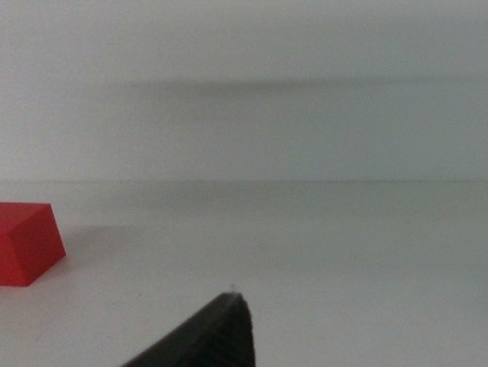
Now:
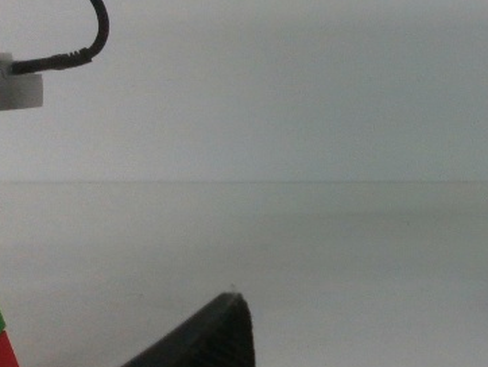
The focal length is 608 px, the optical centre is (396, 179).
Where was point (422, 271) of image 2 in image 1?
[421, 271]
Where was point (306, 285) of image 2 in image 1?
[304, 284]
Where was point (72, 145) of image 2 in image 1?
[68, 143]
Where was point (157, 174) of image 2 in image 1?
[154, 173]
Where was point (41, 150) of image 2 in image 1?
[37, 149]
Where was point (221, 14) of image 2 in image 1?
[219, 12]
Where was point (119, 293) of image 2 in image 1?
[115, 293]
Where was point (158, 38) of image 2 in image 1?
[155, 36]
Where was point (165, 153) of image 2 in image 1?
[162, 152]
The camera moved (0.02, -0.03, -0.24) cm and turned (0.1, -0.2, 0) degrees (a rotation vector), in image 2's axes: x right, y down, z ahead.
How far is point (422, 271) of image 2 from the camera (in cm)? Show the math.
Match in image 1: (421, 271)
Lens distortion: small
Corrected for the turn = (421, 271) rotated by (-0.1, 0.2, 0) degrees = (423, 272)
Disparity in x = 423 − 422 = 1 px, too small to triangulate
Estimated depth ≈ 49.8 cm
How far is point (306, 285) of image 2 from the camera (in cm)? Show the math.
Match in image 1: (304, 284)
Lens distortion: small
Corrected for the turn = (304, 284) rotated by (-0.1, 0.2, 0) degrees = (306, 285)
Disparity in x = 306 − 306 = 0 px, too small to triangulate
Estimated depth ≈ 48.4 cm
